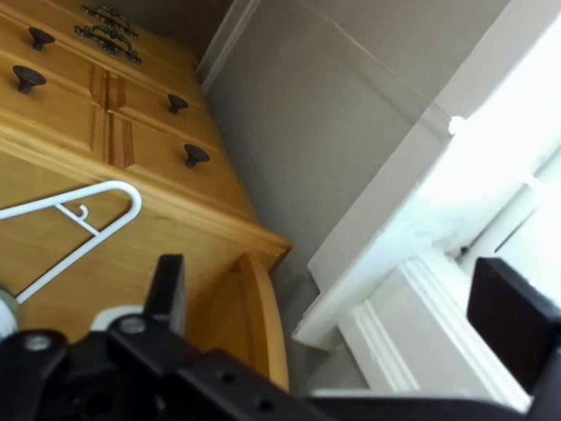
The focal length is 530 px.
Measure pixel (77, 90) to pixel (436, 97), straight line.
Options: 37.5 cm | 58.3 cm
37.5 cm

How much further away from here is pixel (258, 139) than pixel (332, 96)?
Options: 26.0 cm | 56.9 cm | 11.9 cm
11.9 cm

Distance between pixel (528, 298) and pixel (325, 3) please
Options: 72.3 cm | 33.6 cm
72.3 cm

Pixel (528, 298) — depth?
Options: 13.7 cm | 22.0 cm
13.7 cm

